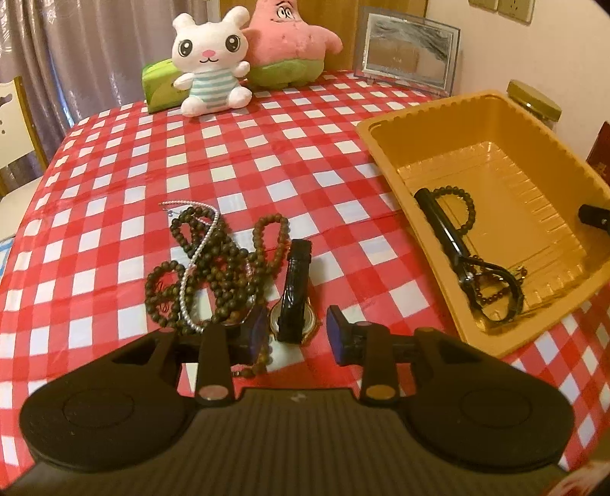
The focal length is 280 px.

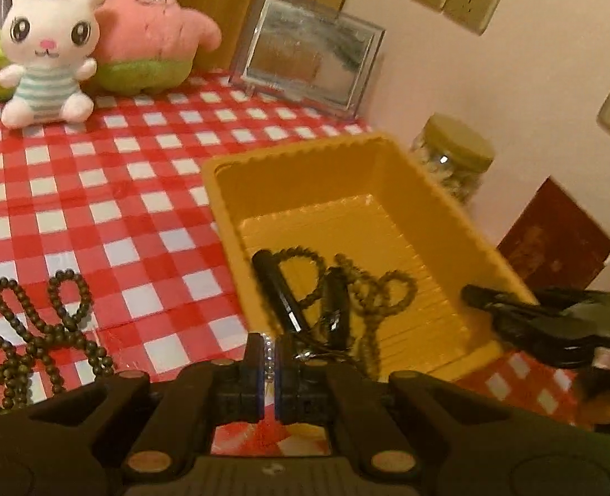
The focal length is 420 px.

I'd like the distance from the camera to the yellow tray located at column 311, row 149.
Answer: 40 cm or so.
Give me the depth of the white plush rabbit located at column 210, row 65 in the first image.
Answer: It's roughly 35 cm from the lens.
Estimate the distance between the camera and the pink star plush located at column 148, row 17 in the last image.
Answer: About 43 cm from the camera.
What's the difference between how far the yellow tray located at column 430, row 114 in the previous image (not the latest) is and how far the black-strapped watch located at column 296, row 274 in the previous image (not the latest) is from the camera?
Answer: Around 9 cm, I think.
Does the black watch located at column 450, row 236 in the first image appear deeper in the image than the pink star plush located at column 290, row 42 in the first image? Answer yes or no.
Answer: no
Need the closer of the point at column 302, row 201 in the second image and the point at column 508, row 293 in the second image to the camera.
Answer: The point at column 508, row 293 in the second image.
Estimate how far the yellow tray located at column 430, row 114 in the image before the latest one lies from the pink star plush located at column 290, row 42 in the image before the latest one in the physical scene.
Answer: Around 27 cm.
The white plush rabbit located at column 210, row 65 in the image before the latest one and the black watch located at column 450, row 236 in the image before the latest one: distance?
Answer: The distance is about 39 cm.
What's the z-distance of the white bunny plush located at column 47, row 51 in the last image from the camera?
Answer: It's about 35 cm away.
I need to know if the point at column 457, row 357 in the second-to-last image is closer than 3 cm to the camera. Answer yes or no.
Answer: no
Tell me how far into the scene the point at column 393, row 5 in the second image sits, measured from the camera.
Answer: Somewhere near 61 cm.
